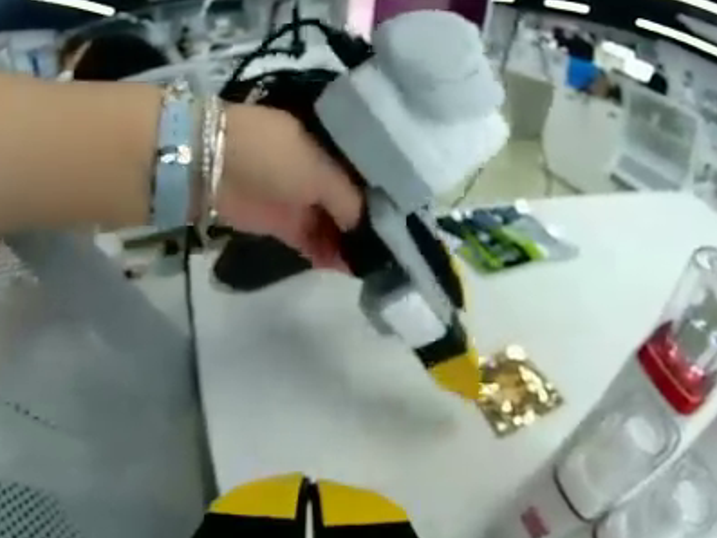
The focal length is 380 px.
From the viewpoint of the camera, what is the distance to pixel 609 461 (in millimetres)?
97

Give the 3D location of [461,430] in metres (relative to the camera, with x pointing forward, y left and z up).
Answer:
(0.223, -0.068, -0.101)

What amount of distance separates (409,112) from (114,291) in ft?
0.708

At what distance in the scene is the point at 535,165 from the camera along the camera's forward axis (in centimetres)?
291.1

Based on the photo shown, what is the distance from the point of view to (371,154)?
15.1 centimetres

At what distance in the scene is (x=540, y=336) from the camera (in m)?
0.294

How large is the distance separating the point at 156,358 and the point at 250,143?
16.6 cm

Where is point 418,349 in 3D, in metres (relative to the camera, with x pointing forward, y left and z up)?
(0.191, -0.031, -0.041)

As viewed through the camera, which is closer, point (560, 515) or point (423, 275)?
point (560, 515)

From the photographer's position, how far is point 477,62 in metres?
0.123

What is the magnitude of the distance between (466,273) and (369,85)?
252 millimetres

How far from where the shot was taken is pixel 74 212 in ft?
0.475

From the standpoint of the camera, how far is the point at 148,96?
0.146 meters

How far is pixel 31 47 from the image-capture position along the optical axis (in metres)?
2.519

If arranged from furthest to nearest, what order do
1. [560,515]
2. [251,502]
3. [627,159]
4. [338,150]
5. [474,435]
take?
[627,159]
[474,435]
[338,150]
[560,515]
[251,502]

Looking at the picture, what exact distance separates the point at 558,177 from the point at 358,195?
9.676 ft

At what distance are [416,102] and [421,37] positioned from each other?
0.087ft

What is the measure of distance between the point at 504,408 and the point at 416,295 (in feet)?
0.411

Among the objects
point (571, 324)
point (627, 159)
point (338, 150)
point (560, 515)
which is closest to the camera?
point (560, 515)

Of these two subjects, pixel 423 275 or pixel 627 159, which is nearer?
pixel 423 275

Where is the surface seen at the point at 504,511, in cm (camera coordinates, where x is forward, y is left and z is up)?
(17.7, -8.9, -13.6)

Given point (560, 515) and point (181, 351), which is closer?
point (560, 515)

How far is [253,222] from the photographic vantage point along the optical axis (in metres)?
0.193
